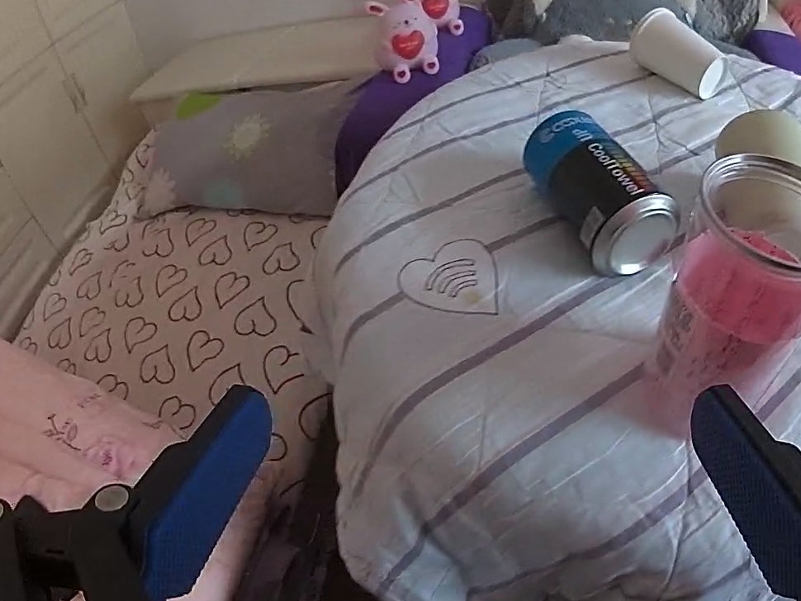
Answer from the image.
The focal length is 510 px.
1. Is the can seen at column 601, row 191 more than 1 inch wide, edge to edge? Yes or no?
Yes.
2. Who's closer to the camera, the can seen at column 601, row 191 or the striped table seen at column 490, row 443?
The striped table.
